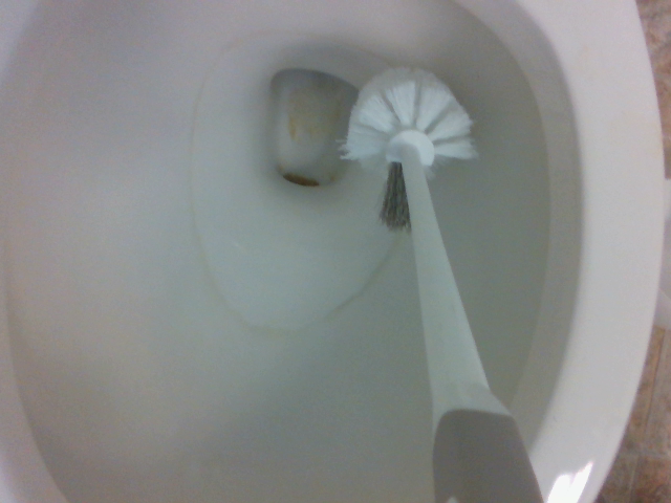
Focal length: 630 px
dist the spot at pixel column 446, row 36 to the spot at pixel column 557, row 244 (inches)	4.9
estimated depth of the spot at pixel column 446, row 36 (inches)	13.3
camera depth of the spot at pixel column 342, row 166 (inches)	19.8
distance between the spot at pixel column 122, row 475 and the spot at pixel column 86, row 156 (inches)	7.0
